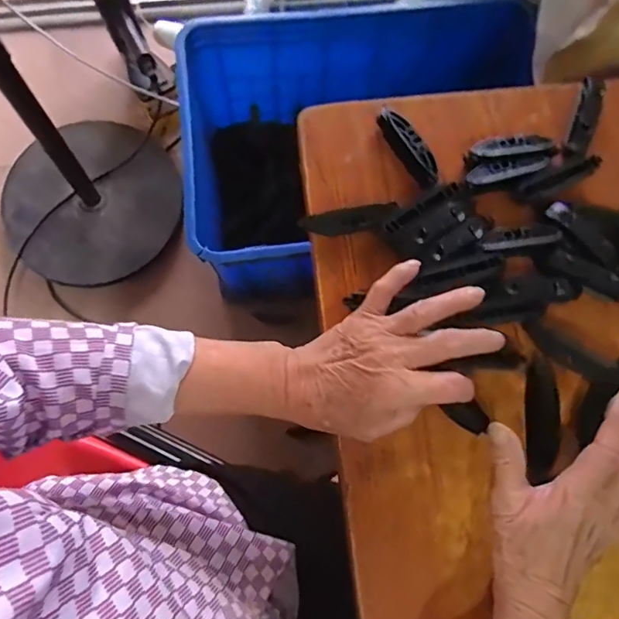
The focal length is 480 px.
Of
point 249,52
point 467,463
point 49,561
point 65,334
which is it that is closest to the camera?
point 49,561

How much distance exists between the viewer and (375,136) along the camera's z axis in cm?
42.0

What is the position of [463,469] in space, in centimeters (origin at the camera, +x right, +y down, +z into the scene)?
(11.9, 12.4, 37.1)

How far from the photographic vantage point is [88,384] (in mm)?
301

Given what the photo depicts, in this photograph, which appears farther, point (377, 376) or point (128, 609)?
point (377, 376)

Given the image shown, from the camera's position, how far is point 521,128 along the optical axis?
42.6 centimetres

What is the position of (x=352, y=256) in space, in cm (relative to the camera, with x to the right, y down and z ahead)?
(3.6, -4.4, 40.3)

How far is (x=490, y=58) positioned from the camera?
0.877 metres

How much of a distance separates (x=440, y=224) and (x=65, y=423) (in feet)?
1.023

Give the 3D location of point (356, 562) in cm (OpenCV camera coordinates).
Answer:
(3.5, 18.7, 35.3)

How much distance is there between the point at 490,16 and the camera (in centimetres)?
82.9

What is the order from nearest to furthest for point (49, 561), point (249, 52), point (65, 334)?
point (49, 561) < point (65, 334) < point (249, 52)

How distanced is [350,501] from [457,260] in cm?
20.6

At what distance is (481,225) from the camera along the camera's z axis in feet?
1.294

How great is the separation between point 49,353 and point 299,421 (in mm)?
169

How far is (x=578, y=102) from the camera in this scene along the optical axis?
42.9cm

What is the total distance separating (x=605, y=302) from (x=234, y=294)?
0.685 meters

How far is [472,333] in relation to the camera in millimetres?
336

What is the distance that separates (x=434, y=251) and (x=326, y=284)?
91 millimetres

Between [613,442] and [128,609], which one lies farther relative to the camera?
[613,442]

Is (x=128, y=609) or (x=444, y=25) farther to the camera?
(x=444, y=25)

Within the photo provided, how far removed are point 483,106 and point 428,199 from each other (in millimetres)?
115

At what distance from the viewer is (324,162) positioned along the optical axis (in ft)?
1.370
